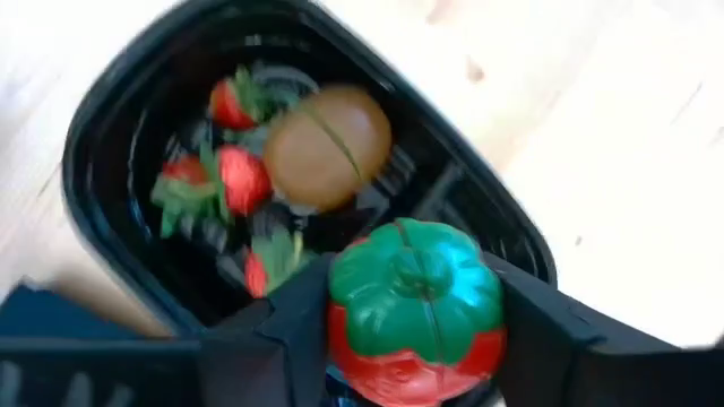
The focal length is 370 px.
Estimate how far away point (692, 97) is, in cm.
24.3
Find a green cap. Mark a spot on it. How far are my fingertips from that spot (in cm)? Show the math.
Where the fingertips would meet: pixel (399, 271), depth: about 11.0 cm
Green cap: pixel (415, 305), depth: about 7.7 cm
Ahead = object depth - fingertip depth = 7.7 - 11.0 = -3.3 cm
Right of the fingertips: about 0.0 cm
Down from the fingertips: about 0.2 cm
Straight-line distance = sqrt(ahead^2 + right^2 + down^2) = sqrt((-3.3)^2 + 0.0^2 + 0.2^2) = 3.3 cm
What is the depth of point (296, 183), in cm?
17.2
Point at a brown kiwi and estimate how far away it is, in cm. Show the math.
Position in the image: (329, 148)
Edges: (271, 186), (383, 112)
Apparent span = sqrt((383 - 271)^2 + (186 - 112)^2) = 134 px
Actual span: about 6.5 cm
Distance = focal length * actual span / apparent span = 370 * 6.5 / 134 = 17.9 cm
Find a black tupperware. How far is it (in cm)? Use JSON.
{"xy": [108, 107], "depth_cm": 15.4}
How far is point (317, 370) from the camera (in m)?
0.09
